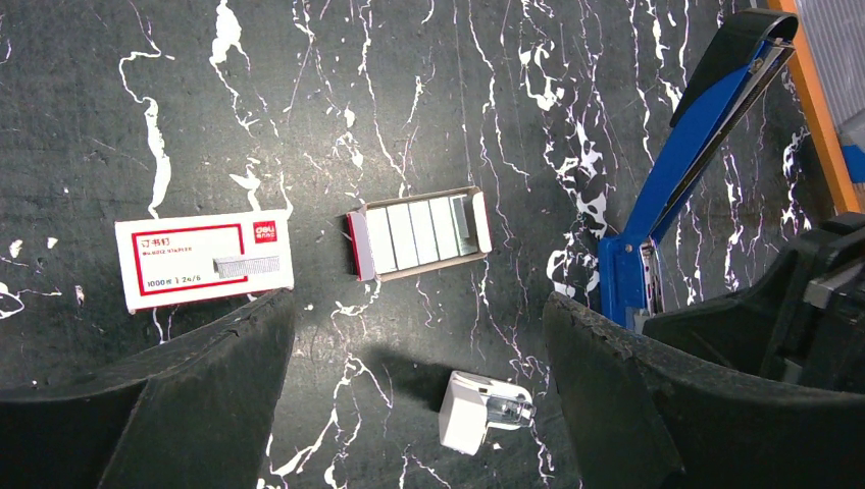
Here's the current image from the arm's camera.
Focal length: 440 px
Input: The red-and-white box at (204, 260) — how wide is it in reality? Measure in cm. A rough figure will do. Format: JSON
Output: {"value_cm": 4}
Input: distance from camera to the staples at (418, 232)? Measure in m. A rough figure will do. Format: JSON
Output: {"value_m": 0.25}
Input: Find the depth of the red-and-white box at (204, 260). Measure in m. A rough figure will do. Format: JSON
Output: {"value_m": 0.19}
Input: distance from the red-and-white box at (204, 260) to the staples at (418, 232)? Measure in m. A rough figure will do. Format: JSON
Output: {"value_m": 0.11}
